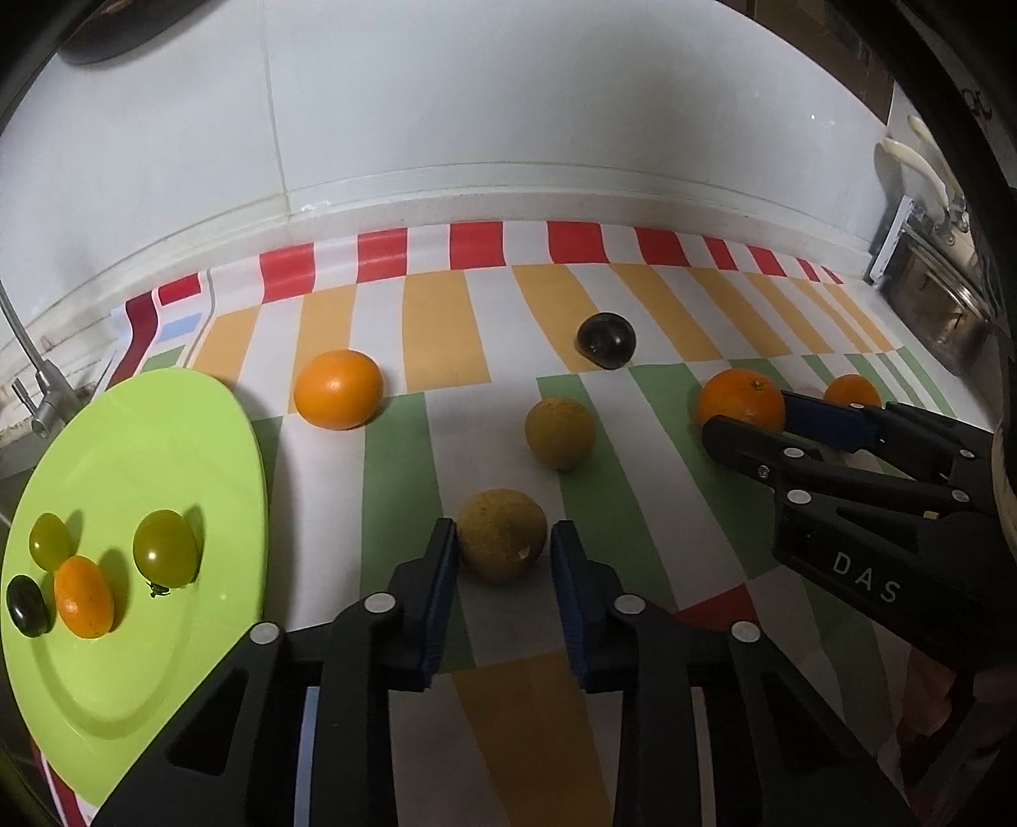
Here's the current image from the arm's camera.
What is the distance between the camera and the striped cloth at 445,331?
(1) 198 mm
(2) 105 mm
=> (1)
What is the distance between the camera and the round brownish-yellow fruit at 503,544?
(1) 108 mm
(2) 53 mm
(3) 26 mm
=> (1)
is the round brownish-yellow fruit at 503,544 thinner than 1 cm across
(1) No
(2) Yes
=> (1)
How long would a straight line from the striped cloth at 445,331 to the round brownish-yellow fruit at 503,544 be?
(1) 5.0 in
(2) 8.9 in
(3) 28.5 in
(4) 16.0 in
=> (1)
